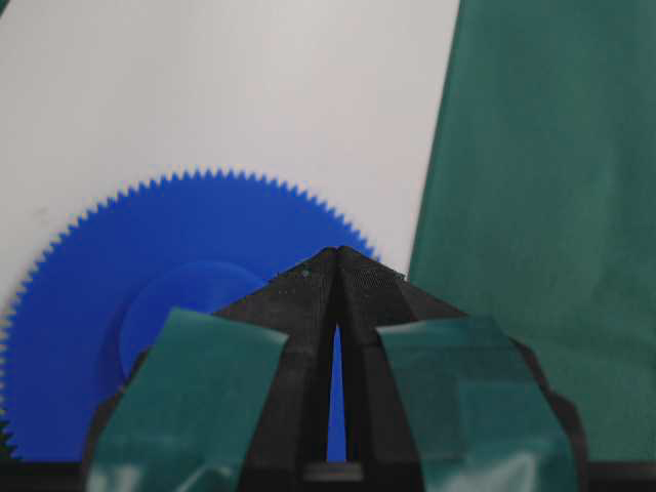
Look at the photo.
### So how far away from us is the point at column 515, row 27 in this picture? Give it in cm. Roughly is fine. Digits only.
31

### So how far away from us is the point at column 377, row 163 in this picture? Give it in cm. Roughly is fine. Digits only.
27

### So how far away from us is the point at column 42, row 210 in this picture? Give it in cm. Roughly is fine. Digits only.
25

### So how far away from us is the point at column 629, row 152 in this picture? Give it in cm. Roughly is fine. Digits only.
29

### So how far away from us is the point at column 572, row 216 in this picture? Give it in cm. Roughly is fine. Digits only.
29

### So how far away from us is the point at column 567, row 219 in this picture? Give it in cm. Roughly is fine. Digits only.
29

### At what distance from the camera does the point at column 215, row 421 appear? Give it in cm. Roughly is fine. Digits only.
7

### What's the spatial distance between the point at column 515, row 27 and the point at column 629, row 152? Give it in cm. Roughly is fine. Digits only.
8

